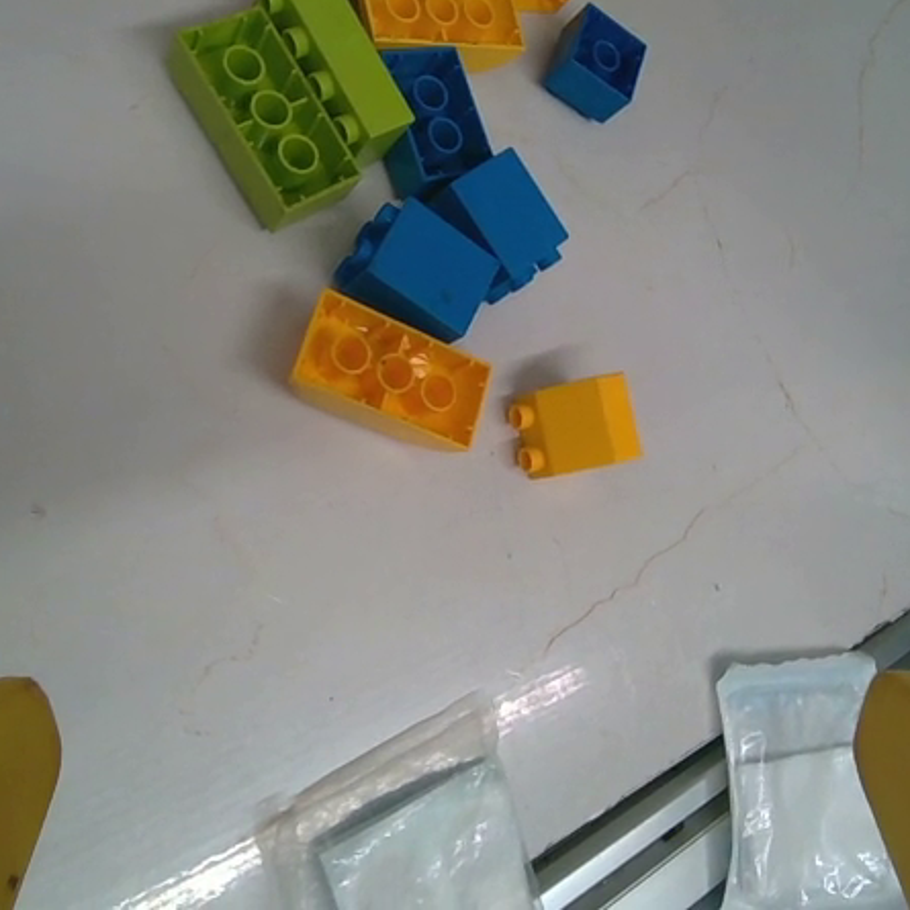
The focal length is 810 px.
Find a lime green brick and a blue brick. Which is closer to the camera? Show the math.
Lime green brick: at (287, 158), depth ≈ 26.0 cm
Blue brick: at (596, 66), depth ≈ 31.9 cm
Compare the depths: 26.0 < 31.9
Closer to the camera: lime green brick
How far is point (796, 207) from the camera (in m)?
0.394
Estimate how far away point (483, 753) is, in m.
0.273
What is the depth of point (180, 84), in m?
0.257
